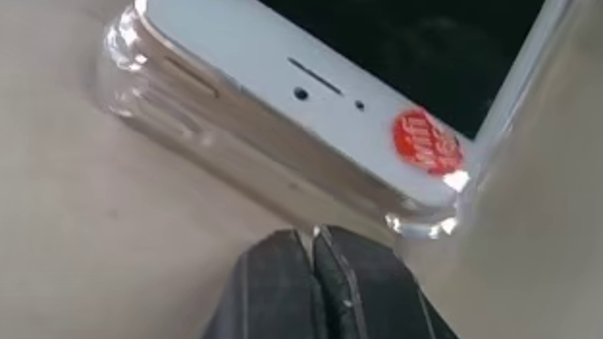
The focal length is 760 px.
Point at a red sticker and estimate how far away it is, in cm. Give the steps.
Pixel: (426, 145)
Endpoints: (396, 119), (456, 170)
Size in the image = sqrt((456 - 396)^2 + (170 - 119)^2) = 79 px
Physical size ≈ 1.2 cm
Distance from the camera = focal length * physical size / size in the image = 760 * 1.2 / 79 = 11.5 cm
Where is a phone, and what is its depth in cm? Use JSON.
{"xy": [367, 12], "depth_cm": 12.6}
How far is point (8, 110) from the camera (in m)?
0.111
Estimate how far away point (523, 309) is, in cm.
11.1
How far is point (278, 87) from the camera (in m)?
0.115
